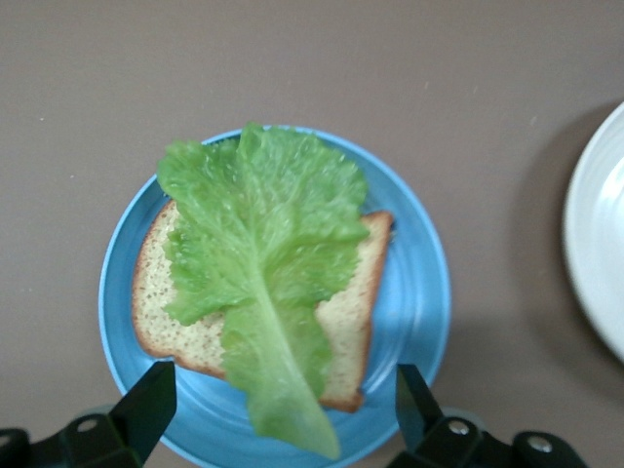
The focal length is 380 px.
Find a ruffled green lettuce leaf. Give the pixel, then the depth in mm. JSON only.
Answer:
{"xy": [263, 243], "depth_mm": 185}

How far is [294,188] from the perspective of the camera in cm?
19.2

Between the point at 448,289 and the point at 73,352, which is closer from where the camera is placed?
the point at 448,289

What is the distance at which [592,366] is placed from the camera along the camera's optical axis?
223mm

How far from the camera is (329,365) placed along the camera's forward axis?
0.20m

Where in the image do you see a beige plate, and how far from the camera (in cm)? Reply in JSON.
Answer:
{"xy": [600, 235], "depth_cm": 21.8}

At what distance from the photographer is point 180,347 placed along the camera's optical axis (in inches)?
8.75

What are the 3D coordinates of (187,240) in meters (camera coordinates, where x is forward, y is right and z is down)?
(0.201, -0.068, 0.003)

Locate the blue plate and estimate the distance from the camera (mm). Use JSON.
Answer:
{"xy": [409, 292], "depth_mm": 226}

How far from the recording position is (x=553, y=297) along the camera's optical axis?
0.23m

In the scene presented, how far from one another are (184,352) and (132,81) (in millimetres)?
187

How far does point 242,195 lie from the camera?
0.620ft

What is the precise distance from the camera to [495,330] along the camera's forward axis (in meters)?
0.23

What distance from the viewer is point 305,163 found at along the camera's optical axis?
0.19 m

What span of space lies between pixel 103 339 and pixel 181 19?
8.63 inches

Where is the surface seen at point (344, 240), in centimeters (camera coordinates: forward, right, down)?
(20.2, 1.6, 0.3)

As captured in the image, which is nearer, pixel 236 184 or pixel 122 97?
pixel 236 184

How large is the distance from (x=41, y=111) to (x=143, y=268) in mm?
144

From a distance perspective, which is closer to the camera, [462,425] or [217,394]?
[462,425]

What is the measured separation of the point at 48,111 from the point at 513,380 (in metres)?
0.35
